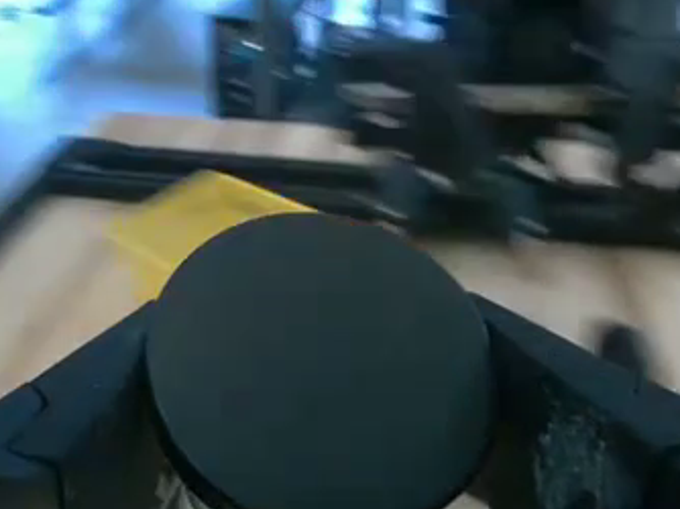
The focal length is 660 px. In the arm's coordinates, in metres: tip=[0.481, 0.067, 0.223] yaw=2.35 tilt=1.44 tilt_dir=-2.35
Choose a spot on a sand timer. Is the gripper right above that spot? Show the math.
Sand timer: pixel (318, 385)
Spot straight below the gripper: (317, 323)
Error right in the image: about -0.002 m
Error up in the image: about -0.026 m
Image right, in the arm's axes = (cos(yaw), sin(yaw)) = (cos(2.35), sin(2.35)) = (-0.703, 0.711)
Image up, in the arm's axes = (-sin(yaw), cos(yaw)) = (-0.711, -0.703)
Move = error right * image right + error up * image up = -0.002 * (-0.703, 0.711) + (-0.026) * (-0.711, -0.703) = (0.020, 0.017) m
Goal = tip + move = (0.481, 0.067) + (0.020, 0.017) = (0.501, 0.084) m
Distance to move = sqrt(0.020^2 + 0.017^2) = 0.026 m
Lined up (within 0.02 m)? 0.026 >= 0.02, so no
